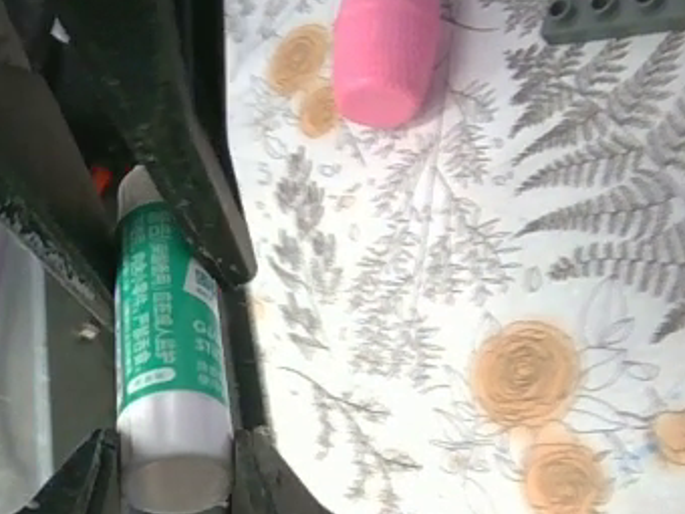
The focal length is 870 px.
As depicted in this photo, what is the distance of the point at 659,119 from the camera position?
33.6 cm

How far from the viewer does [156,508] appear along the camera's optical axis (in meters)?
0.140

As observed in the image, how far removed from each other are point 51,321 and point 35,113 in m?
0.369

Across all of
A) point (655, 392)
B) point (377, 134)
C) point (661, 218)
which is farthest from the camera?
point (377, 134)

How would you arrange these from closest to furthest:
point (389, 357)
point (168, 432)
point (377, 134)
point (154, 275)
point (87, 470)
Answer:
point (87, 470)
point (168, 432)
point (154, 275)
point (389, 357)
point (377, 134)

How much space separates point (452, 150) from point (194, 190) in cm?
24.2

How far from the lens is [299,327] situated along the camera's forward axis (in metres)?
0.397

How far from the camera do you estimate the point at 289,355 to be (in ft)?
1.294

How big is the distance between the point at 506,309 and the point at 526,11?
0.424 ft

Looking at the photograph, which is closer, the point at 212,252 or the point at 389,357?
the point at 212,252

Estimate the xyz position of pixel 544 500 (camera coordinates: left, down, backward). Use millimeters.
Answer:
(-67, 83, -306)

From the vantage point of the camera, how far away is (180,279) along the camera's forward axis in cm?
15.8

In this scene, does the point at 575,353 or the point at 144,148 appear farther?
the point at 575,353

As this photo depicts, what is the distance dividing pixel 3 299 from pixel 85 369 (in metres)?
0.122

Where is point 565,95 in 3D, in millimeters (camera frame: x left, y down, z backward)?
(-82, -61, -362)

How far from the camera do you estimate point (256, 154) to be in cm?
45.6

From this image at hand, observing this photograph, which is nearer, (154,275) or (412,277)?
(154,275)

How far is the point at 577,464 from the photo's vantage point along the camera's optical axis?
0.305 metres

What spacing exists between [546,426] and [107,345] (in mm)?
249

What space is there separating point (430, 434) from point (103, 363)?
0.204 metres

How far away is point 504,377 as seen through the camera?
13.03 inches

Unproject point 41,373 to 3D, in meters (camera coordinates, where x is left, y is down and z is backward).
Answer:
(0.181, 0.069, -0.499)

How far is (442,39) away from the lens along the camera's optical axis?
1.340 ft
